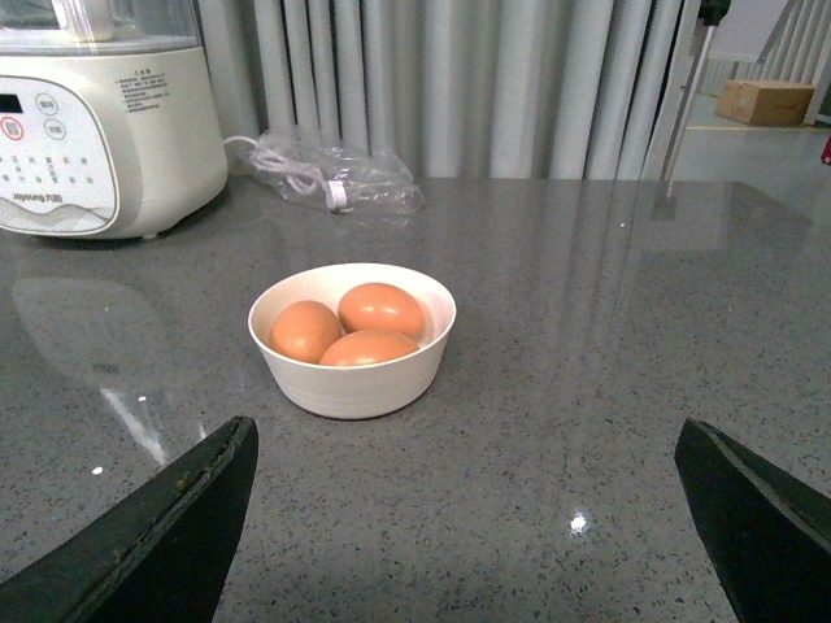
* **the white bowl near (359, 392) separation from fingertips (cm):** 17
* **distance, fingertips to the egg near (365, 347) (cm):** 18
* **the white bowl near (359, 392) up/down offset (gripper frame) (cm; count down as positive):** 10
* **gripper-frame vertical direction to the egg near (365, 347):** down
